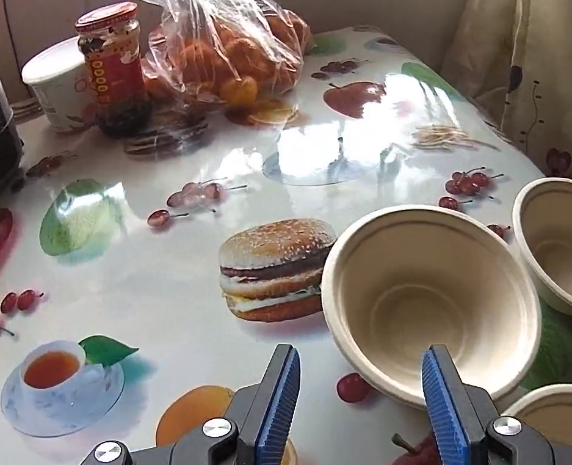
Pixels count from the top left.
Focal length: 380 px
The scene depth at point [156, 65] is 396 mm.
The distance of point [334, 442] from point [490, 140] is about 340 mm.
Measured from the camera, the closer of point [215, 172] and point [540, 96] is point [215, 172].
The depth of point [334, 442] is 185 mm.
Relative to the camera, point [494, 375] sits at a depth of 171 mm.
The scene depth at point [490, 140] is 356 mm.
In this image, the depth of point [262, 146] is roughly 355 mm.
